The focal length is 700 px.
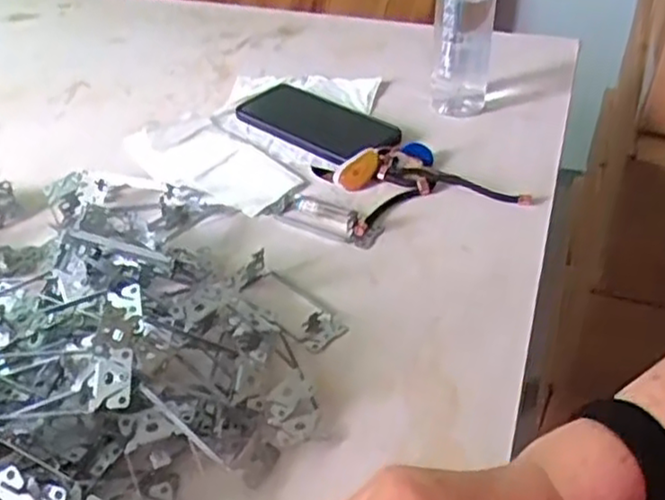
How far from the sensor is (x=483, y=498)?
313mm

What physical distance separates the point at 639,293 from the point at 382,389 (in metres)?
0.58

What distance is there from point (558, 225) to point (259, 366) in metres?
0.93

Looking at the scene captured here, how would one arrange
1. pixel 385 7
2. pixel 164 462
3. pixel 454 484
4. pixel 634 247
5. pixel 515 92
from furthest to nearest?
pixel 385 7, pixel 634 247, pixel 515 92, pixel 164 462, pixel 454 484

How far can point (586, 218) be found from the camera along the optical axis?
1.22 metres

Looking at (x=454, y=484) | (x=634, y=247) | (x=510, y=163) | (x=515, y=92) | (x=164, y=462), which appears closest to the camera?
(x=454, y=484)

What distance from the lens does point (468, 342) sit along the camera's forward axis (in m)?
0.49

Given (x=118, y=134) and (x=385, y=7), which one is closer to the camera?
(x=118, y=134)

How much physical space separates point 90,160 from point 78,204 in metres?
0.09

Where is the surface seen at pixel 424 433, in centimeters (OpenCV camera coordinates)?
(5.8, 11.6, 44.3)

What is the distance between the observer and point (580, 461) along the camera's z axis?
1.070ft

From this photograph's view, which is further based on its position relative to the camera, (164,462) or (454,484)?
(164,462)

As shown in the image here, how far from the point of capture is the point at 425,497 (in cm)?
30.4

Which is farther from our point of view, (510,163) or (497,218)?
(510,163)

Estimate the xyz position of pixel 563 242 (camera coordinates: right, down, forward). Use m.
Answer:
(0.413, -0.014, 1.254)

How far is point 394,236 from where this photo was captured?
561 millimetres

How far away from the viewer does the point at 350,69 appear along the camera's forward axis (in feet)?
2.70

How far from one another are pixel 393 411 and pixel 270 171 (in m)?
0.27

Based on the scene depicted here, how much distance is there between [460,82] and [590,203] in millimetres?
611

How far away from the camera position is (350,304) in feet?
1.67

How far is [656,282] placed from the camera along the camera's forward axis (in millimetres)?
889

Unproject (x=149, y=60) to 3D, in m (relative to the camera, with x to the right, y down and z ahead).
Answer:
(-0.218, -0.226, 0.834)

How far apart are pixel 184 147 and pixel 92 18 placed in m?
0.39
